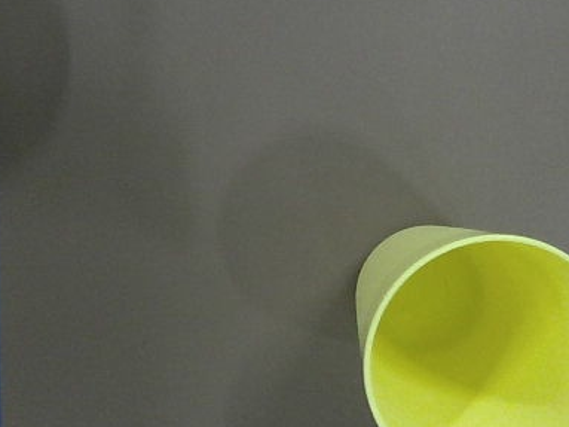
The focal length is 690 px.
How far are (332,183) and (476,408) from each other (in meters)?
0.098

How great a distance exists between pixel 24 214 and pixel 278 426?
0.134m

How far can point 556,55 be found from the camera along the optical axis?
0.277 m

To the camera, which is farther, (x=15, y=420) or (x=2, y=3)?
(x=15, y=420)

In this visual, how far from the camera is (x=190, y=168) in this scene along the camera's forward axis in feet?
0.906

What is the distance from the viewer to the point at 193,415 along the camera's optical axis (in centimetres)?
28.9

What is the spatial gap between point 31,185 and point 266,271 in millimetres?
101

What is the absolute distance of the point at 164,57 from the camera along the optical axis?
0.270 m

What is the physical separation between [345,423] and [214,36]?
0.545ft

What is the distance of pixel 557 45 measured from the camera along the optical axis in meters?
0.276

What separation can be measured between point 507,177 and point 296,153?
0.086 m

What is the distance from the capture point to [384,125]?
0.277m

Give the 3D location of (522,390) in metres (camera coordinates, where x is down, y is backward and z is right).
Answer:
(0.061, -0.246, 0.082)

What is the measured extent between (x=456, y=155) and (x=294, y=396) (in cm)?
11.8

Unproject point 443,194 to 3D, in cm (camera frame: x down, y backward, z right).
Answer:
(-0.8, -28.2, 6.4)

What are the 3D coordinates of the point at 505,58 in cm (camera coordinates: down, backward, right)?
(-6.2, -27.6, 8.9)

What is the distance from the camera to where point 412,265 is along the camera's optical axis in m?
0.203

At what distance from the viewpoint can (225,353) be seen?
0.286 m

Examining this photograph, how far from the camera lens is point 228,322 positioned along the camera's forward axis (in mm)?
285

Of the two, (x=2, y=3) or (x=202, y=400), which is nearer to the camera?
(x=2, y=3)
